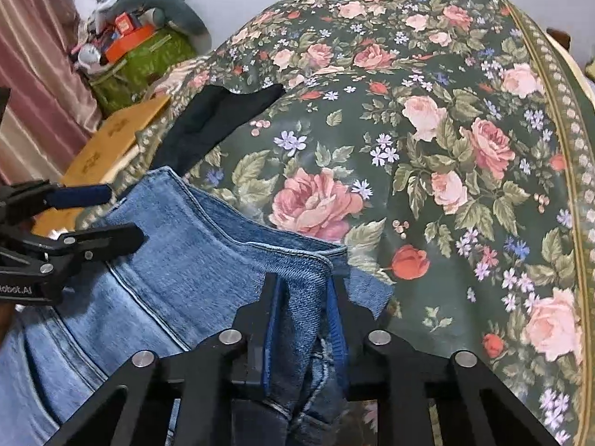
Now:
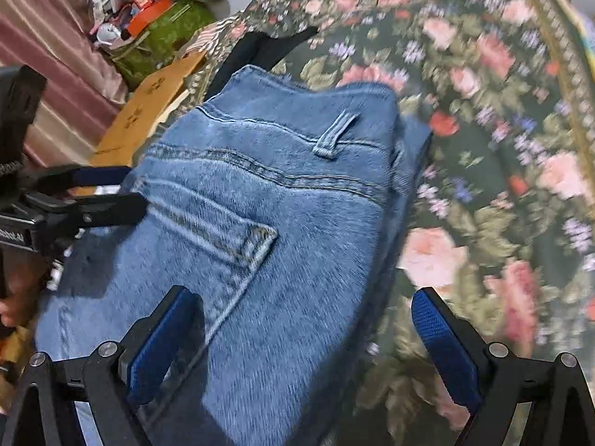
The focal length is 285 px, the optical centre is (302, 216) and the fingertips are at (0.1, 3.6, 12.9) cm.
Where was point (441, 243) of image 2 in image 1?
out of view
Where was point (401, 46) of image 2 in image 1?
[369, 141]
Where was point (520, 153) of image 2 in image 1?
[507, 294]
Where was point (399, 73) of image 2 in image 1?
[361, 184]
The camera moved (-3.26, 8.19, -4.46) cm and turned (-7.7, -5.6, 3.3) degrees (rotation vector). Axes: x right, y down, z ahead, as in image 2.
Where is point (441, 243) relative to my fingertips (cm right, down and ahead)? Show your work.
Same point in image 1: out of view, so can't triangulate
Depth by eye: about 13.9 cm
Right of the camera: about 7.5 cm
Down from the camera: about 1.5 cm
From the fingertips = (right, down, depth) - fingertips = (7.5, 1.5, 13.9) - (0.1, 3.6, 12.9) = (7.4, -2.1, 1.0) cm
Between the fingers? no
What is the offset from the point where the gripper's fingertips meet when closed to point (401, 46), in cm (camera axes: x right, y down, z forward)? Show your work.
Same point in image 1: (369, 141)
Lens distortion: too large to triangulate
Depth by eye: about 23.4 cm
Right of the camera: about 9.9 cm
Down from the camera: about -16.9 cm
From the fingertips = (right, down, depth) - fingertips = (9.9, -16.9, 23.4) - (0.1, 3.6, 12.9) = (9.8, -20.5, 10.5) cm
Between the fingers? no
